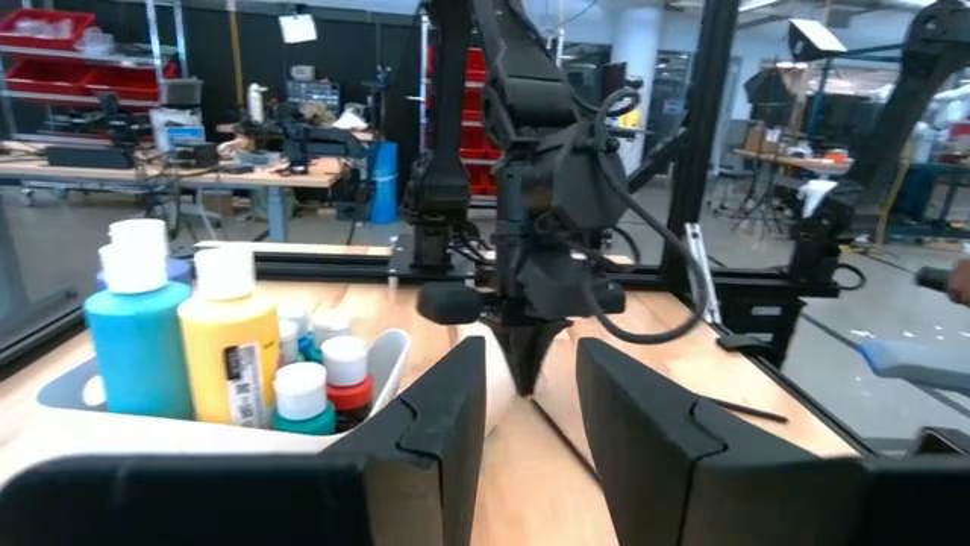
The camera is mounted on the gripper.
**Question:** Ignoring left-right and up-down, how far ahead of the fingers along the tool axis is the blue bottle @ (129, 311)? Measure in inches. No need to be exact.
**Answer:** 5 inches

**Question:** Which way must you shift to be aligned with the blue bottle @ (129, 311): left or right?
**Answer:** left

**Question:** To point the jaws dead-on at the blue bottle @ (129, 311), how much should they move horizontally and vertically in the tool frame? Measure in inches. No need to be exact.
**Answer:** left by 8 inches, down by 2 inches

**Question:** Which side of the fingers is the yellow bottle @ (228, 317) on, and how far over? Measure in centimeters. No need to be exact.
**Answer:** left by 14 centimeters

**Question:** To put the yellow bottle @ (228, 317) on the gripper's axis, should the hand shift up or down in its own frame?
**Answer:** down

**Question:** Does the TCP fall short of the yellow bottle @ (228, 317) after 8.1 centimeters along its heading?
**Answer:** yes

